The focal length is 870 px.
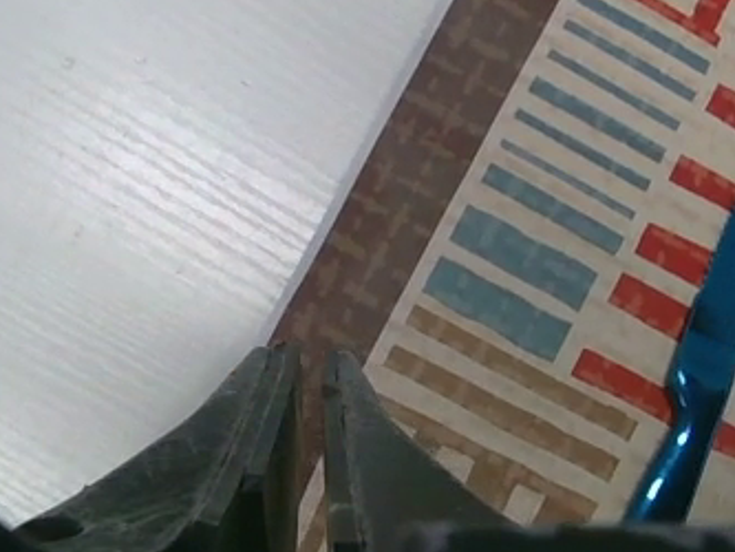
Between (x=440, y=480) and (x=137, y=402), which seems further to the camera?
(x=137, y=402)

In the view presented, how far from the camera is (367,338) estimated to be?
25.5 cm

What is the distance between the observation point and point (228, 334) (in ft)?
0.816

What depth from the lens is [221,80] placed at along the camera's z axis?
25.3 cm

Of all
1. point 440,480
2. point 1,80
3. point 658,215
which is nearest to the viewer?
point 440,480

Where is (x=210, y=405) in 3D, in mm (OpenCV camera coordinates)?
(-21, 17, 112)

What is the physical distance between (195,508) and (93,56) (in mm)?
199

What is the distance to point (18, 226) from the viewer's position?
242 millimetres

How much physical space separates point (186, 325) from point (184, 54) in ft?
0.262

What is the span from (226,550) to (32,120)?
19.8 cm

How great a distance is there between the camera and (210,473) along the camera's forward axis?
3.56 inches

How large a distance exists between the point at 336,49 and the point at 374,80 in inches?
0.57

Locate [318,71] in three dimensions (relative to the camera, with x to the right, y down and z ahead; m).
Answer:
(-0.015, -0.061, 0.257)

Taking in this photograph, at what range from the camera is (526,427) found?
260 mm

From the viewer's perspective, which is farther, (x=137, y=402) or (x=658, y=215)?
(x=658, y=215)

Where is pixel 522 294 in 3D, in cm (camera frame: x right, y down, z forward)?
(4.6, 0.6, 26.3)

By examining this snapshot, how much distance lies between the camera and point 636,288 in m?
0.267

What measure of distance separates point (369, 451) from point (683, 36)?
22.4cm

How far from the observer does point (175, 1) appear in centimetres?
25.2

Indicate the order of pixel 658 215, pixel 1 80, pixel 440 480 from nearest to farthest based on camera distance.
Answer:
1. pixel 440 480
2. pixel 1 80
3. pixel 658 215

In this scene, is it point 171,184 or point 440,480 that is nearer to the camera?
point 440,480

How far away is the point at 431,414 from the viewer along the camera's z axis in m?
0.256

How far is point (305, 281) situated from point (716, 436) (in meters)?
0.134
